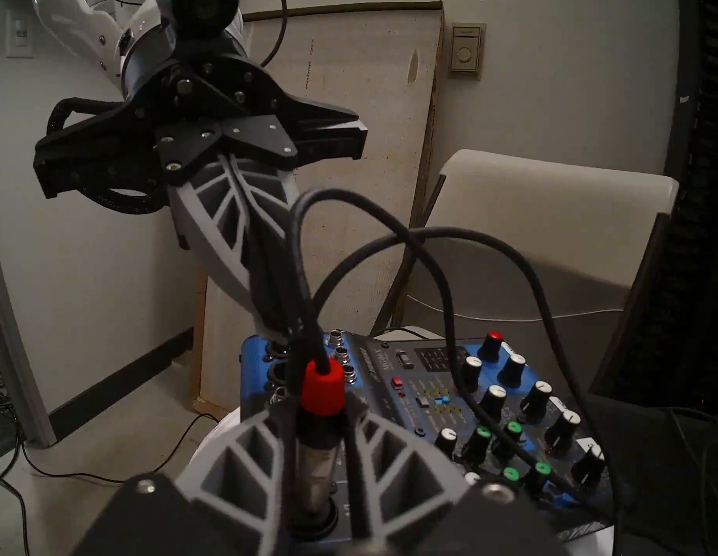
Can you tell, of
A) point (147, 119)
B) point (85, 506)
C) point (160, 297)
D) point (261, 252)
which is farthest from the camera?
point (160, 297)

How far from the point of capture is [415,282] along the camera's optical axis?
3.807 ft

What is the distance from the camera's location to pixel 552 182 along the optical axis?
76.5 cm

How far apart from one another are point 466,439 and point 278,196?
149 millimetres

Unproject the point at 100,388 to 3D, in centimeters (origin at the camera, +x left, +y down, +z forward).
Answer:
(84.7, 35.4, 109.4)

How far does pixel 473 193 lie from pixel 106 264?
1058mm

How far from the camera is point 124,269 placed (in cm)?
113.7

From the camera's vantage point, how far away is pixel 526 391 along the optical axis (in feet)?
0.758

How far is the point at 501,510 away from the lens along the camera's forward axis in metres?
0.068

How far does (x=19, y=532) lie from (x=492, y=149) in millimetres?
1553

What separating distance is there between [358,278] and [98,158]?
2.910ft

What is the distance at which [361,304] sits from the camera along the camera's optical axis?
1023 millimetres

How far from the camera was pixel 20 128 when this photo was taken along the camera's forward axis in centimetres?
74.1

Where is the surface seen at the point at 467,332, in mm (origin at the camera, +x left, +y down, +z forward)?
(-339, 162, 1170)

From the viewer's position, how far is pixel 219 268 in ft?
0.389

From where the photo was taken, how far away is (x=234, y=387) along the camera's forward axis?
1156 millimetres

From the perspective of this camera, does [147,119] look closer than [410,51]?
Yes

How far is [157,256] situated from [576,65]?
4.495 ft

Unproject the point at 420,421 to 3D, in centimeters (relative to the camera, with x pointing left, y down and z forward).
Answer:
(-3.3, 7.4, 19.4)

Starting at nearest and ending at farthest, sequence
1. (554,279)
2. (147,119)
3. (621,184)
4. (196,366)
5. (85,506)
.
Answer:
1. (147,119)
2. (621,184)
3. (85,506)
4. (554,279)
5. (196,366)

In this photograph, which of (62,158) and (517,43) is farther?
(517,43)

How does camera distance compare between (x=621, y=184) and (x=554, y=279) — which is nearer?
(x=621, y=184)

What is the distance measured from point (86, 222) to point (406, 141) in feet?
2.990
